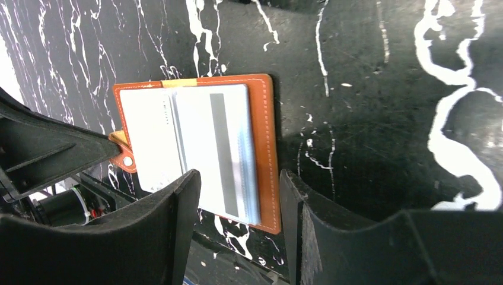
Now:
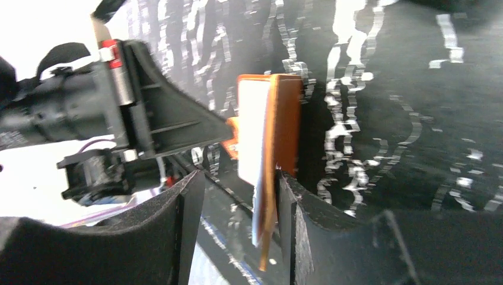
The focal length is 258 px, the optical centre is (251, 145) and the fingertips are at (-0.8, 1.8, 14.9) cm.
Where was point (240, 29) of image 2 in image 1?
[117, 44]
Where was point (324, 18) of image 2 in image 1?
[179, 22]
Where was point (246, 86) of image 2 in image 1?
[127, 96]
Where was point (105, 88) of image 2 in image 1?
out of view
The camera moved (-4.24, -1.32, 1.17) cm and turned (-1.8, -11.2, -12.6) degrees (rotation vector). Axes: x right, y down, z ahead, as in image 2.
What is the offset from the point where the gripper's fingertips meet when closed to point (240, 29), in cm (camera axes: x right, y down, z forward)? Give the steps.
Same point in image 1: (117, 44)
Lens distortion: small
Corrected for the turn = (117, 44) rotated by (1.8, 11.2, 12.6) degrees = (198, 22)
Shift in x = 198 − 240 = -42 px
Pixels from centre = 198 − 251 = -53 px
Depth = (focal length × move right − pixels from centre × move ahead) ÷ shift = (258 × (-4.24) − (-53) × 1.17) ÷ (-42) = (-1093.92 − (-62.01)) ÷ (-42) = -1031.91 ÷ (-42) = 24.6 cm
Right of the camera = (x − centre x) × depth ÷ focal length = (240 − 251) × 24.6 ÷ 258 = -1.0 cm
Down from the camera = (y − centre y) × depth ÷ focal length = (29 − 145) × 24.6 ÷ 258 = -11.1 cm
Offset = (right, down, depth) − fingertips = (-1.0, -11.1, 24.6) − (-0.8, 1.8, 14.9) = (-0.2, -12.9, 9.7) cm
Between the fingers? no
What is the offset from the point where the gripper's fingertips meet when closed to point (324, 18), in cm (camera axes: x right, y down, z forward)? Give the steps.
Same point in image 1: (179, 22)
Lens distortion: small
Corrected for the turn = (179, 22) rotated by (1.8, 11.2, 12.6) degrees = (259, 8)
Shift in x = 259 − 324 = -65 px
Pixels from centre = 259 − 251 = 8 px
Depth = (focal length × move right − pixels from centre × move ahead) ÷ shift = (258 × (-4.24) − 8 × 1.17) ÷ (-65) = (-1093.92 − 9.36) ÷ (-65) = -1103.28 ÷ (-65) = 17.0 cm
Right of the camera = (x − centre x) × depth ÷ focal length = (324 − 251) × 17.0 ÷ 258 = 4.8 cm
Down from the camera = (y − centre y) × depth ÷ focal length = (18 − 145) × 17.0 ÷ 258 = -8.4 cm
Offset = (right, down, depth) − fingertips = (4.8, -8.4, 17.0) − (-0.8, 1.8, 14.9) = (5.6, -10.2, 2.1) cm
Between the fingers? no
